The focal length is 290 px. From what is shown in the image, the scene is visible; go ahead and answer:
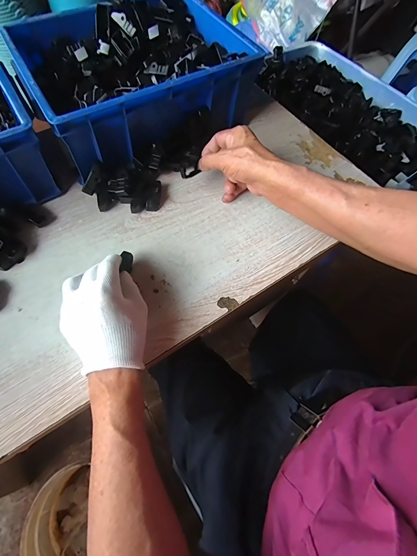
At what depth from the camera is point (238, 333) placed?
1146mm

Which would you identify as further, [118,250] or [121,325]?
[118,250]

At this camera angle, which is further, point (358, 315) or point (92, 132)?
point (358, 315)

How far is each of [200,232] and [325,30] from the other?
6.589 ft

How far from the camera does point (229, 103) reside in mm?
467

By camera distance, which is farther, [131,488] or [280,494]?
[280,494]

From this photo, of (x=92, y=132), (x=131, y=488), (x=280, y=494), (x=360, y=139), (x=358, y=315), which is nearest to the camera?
(x=131, y=488)

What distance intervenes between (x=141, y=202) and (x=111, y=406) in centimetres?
28.9

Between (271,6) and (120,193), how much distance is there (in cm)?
128.5

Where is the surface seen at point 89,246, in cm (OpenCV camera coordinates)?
(-17.5, -4.7, 40.5)

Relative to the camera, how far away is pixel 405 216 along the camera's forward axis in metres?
0.306

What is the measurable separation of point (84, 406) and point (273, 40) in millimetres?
1511

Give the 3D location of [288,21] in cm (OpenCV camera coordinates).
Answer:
(32.4, -104.4, 112.2)

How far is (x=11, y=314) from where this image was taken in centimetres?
35.4

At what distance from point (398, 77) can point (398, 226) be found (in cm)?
183.4

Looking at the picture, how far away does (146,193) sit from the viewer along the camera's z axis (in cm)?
43.9

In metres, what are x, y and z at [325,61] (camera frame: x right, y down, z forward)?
(0.314, -0.588, 0.759)

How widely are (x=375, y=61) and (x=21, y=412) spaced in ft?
7.859

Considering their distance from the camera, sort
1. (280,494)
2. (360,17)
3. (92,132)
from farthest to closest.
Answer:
(360,17) > (92,132) > (280,494)

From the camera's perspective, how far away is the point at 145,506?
26.4 cm

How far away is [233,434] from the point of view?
44.3 centimetres

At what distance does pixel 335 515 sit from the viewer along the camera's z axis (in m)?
0.245

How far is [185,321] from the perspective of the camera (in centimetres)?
37.4
